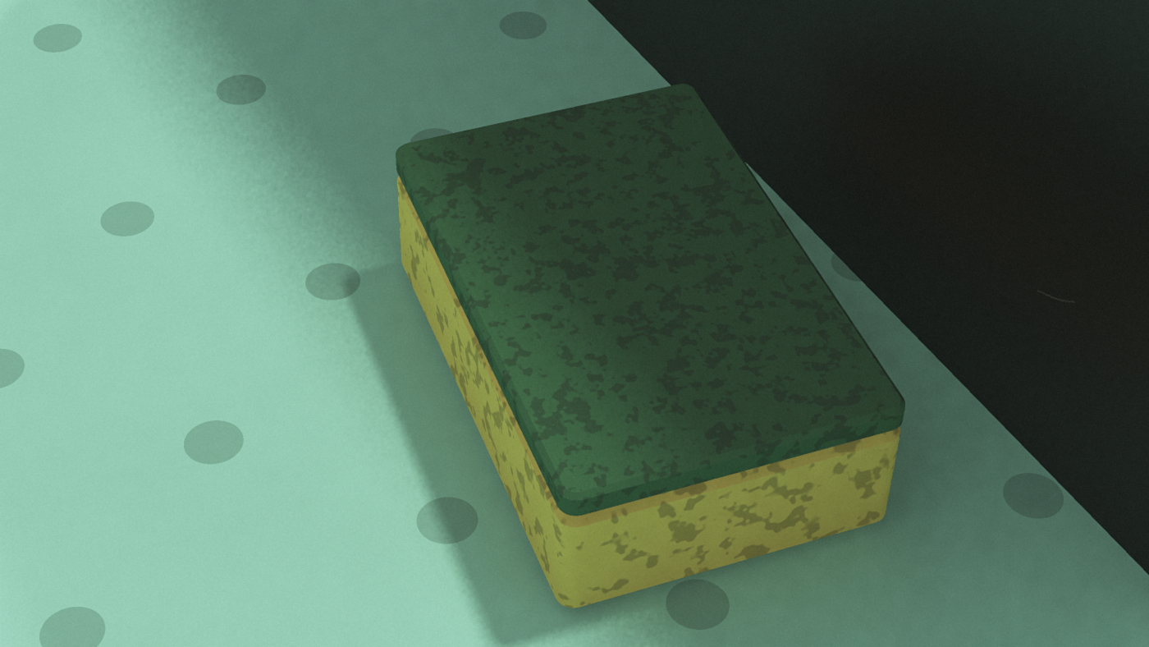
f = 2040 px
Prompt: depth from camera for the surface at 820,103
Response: 42.4 cm

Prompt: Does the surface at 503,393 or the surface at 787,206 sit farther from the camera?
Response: the surface at 787,206

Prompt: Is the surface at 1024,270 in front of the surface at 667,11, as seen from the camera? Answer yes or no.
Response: yes

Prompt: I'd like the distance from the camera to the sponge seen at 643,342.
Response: 37.3 cm

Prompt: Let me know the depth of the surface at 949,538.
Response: 38.3 cm

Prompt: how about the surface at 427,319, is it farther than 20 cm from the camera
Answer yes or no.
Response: yes

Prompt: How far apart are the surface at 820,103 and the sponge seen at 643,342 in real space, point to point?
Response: 8.1 cm

